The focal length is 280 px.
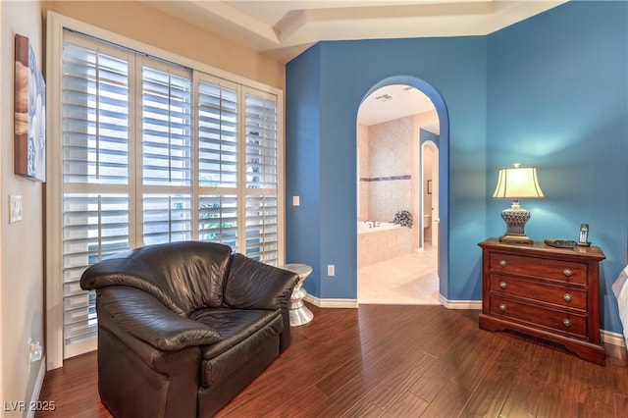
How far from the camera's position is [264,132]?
127 inches

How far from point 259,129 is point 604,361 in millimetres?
3551

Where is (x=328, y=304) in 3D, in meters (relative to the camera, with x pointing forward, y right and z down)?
(3.05, 0.16, 1.04)

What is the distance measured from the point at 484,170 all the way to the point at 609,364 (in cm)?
179

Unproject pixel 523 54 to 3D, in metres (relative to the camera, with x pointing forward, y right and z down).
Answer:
(2.64, 1.98, -1.46)

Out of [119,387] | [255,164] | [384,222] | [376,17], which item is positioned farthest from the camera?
[384,222]

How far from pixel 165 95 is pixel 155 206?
99cm

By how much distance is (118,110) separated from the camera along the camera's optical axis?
2.22m

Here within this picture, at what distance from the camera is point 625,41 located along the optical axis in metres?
2.16

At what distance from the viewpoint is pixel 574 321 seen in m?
2.08

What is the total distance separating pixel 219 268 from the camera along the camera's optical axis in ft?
7.32

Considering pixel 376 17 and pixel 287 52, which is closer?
pixel 376 17

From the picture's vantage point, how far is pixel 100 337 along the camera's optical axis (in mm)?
1608

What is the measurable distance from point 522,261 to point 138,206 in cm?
321

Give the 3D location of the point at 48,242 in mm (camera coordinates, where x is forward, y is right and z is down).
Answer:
(1928, -1828, 233)

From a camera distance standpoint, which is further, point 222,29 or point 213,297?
point 222,29

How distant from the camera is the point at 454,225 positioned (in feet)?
9.63

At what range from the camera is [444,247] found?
3.06 m

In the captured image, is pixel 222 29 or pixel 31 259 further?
pixel 222 29

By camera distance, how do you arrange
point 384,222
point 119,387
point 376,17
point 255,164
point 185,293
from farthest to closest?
1. point 384,222
2. point 255,164
3. point 376,17
4. point 185,293
5. point 119,387

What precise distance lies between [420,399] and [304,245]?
1.90 metres

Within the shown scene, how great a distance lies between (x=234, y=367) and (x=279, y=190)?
2.14m

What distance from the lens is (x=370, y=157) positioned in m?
6.81
